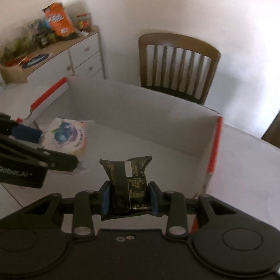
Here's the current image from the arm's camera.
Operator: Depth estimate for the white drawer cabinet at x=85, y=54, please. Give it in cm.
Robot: About 79.6 cm.
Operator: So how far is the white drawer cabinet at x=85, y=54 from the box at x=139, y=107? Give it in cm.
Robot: About 77.1 cm.
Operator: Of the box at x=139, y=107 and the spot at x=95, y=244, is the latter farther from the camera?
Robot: No.
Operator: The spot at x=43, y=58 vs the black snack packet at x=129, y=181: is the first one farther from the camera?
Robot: Yes.
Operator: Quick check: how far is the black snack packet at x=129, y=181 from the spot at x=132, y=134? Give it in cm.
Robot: About 18.2 cm.
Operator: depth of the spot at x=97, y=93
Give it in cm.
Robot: About 26.3 cm.
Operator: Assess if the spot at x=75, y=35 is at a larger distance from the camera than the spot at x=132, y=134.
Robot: Yes.
